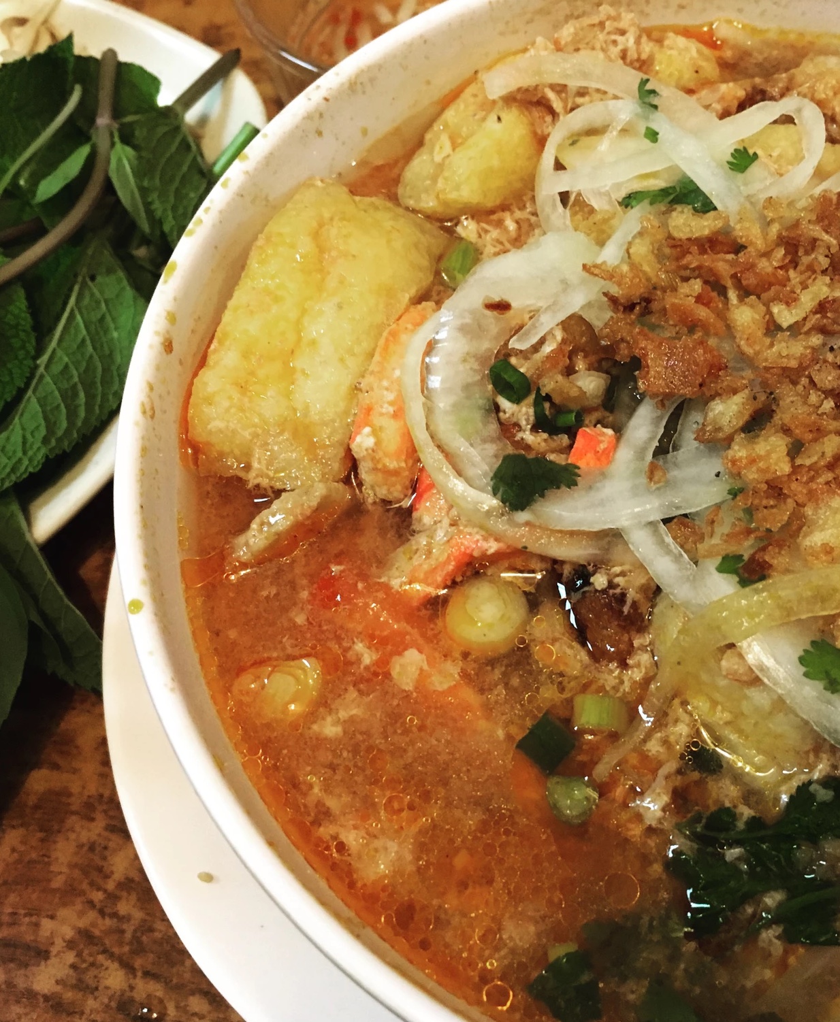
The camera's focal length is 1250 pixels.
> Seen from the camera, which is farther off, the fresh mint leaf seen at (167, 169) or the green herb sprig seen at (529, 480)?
The fresh mint leaf.
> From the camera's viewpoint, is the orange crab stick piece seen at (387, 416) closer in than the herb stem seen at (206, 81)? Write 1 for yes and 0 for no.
1
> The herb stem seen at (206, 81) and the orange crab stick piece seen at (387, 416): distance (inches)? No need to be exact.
5 in.
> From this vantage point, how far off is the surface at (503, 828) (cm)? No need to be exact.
19 cm.
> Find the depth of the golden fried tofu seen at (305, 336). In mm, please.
204 mm.
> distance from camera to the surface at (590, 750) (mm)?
193 mm.
